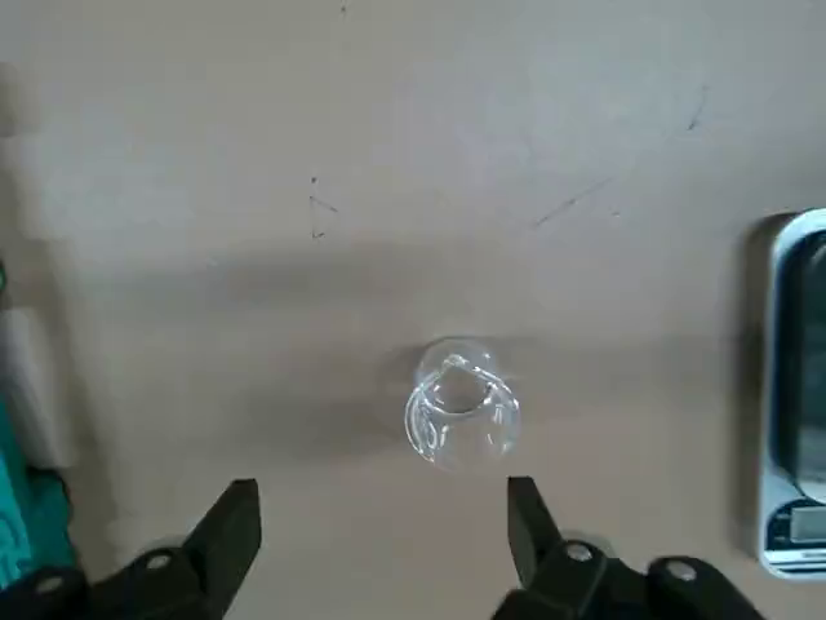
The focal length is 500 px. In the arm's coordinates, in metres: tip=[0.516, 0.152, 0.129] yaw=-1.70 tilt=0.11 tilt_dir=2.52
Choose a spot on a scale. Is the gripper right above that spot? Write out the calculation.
Scale: pixel (793, 438)
Spot straight below the gripper: (410, 366)
Gap right in the picture ≈ 0.190 m
Gap up in the picture ≈ -0.029 m
Picture right, in the arm's axes = (cos(yaw), sin(yaw)) = (cos(-1.70), sin(-1.70)) = (-0.129, -0.992)
Picture up, in the arm's axes = (-sin(yaw), cos(yaw)) = (0.992, -0.129)
Move = gap right × picture right + gap up × picture up = 0.190 × (-0.129, -0.992) + (-0.029) × (0.992, -0.129) = (-0.053, -0.185) m
New position = tip + move = (0.516, 0.152) + (-0.053, -0.185) = (0.463, -0.033) m
Distance to move = √((-0.053)² + (-0.185)²) = 0.192 m
Lined up (within 0.02 m)? 0.192 ≥ 0.02, so no
